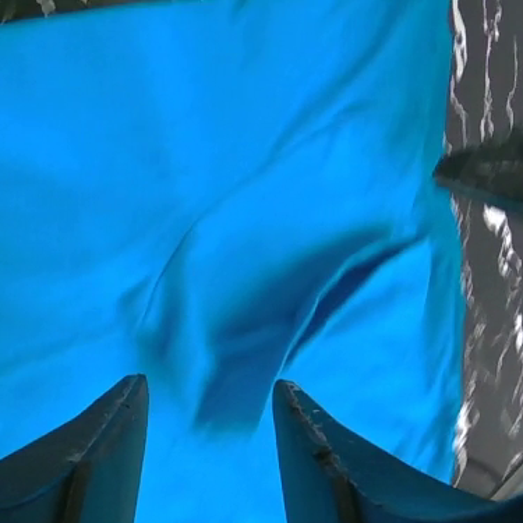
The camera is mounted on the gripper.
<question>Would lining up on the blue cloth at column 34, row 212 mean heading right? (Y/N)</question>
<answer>N</answer>
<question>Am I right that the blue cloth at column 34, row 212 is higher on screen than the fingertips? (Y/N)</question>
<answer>Y</answer>
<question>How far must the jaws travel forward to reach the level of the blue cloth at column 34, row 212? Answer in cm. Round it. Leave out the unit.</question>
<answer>7</answer>
